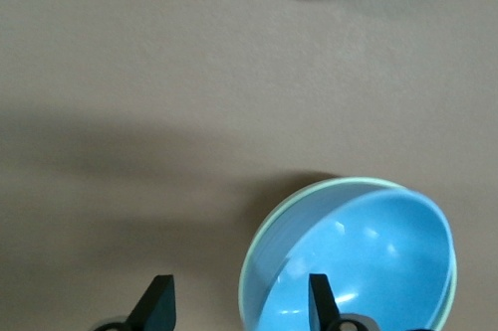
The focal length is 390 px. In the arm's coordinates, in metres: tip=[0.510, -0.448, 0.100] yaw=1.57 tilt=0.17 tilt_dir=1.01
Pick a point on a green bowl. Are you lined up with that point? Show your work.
Green bowl: pixel (261, 254)
Where the gripper would land: (229, 210)
Error right in the picture ~ 0.013 m
Error up in the picture ~ -0.003 m
Picture right, in the arm's axes = (cos(yaw), sin(yaw)) = (cos(1.57), sin(1.57)) = (0.001, 1.000)
Picture up, in the arm's axes = (-sin(yaw), cos(yaw)) = (-1.000, 0.001)
Move = error right * picture right + error up * picture up = 0.013 * (0.001, 1.000) + (-0.003) * (-1.000, 0.001) = (0.003, 0.013) m
Target = tip + move = (0.510, -0.448) + (0.003, 0.013) = (0.513, -0.435) m
Length of the move = sqrt(0.003**2 + 0.013**2) = 0.013 m
Lined up (within 0.02 m)? 0.013 < 0.02, so yes
